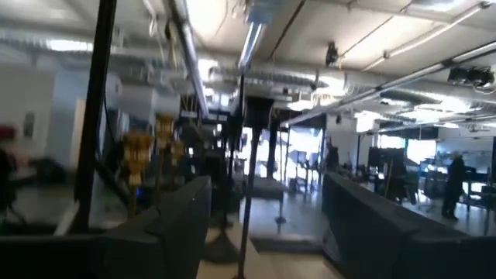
### Checking alignment with the holders at column 139, row 155: does the arm go left or right?
left

### Depth reading at the holders at column 139, row 155 (cm)?
22.2

